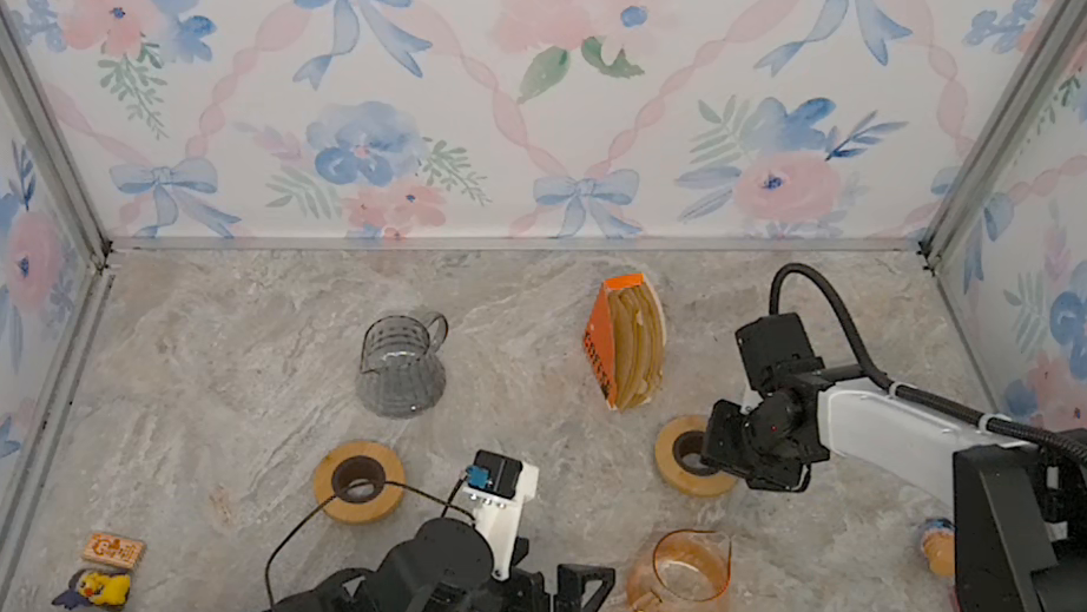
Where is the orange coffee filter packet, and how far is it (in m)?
(626, 330), 1.048 m
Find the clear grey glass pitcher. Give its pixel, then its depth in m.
(400, 373), 1.008 m
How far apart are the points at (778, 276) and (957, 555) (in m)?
0.38
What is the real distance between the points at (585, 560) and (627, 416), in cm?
19.7
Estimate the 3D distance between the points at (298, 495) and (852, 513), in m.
0.62
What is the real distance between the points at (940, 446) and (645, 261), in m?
0.68
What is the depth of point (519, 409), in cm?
107.3
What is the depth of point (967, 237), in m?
1.24
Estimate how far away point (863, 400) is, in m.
0.69
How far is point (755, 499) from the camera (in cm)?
99.6
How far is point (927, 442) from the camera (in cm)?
60.1
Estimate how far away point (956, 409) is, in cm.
60.6
